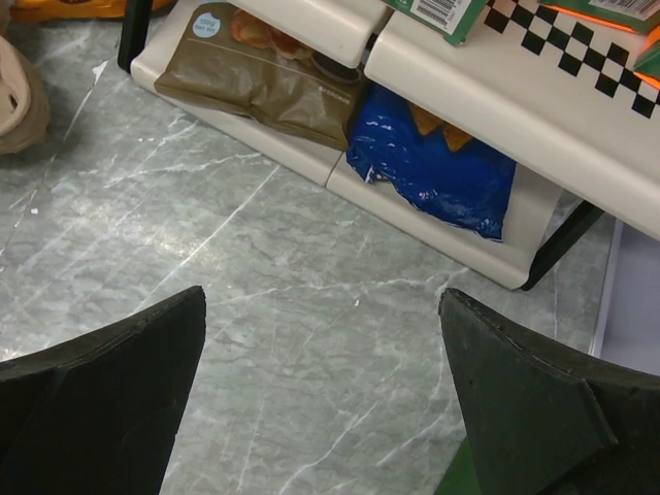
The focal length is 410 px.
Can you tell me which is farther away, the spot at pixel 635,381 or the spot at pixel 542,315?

the spot at pixel 542,315

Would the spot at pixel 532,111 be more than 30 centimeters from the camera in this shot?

no

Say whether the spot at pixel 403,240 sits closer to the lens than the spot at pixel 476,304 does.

no

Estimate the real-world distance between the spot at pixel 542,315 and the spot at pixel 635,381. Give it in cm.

41.7 centimeters

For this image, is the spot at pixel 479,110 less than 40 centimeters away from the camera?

yes

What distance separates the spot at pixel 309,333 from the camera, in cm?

40.4 centimeters

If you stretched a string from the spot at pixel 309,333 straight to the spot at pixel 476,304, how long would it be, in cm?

29.7 centimeters

